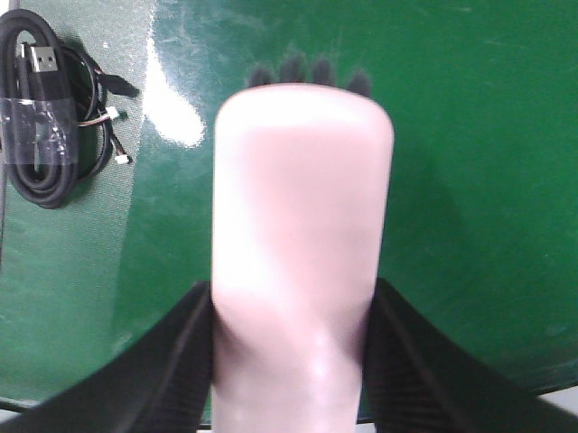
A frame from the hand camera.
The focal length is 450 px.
**From this vantage point, how far off is the point at (310, 178), in centimetres? Return JSON.**
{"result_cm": 9.8}

**Tell me the distance between the camera and the point at (39, 416). (in centimetres) Return JSON.**
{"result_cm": 7.7}

**Tell me how far into the scene the point at (58, 152) sits, measured from the camera. (in centimetres) Return JSON.**
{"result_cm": 24.9}

**How far does the camera sit from the point at (91, 302), in centimetres? Return JSON.**
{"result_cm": 28.2}

**From the camera, how far is the point at (532, 408), in centimetres? Return JSON.**
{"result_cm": 7.5}

**Along the viewing direction, how far away is the point at (74, 63), in centimetres? Return JSON.**
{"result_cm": 25.9}

**What's the depth of the point at (293, 78) in this frame, in centimetres? Return JSON.**
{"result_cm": 23.7}

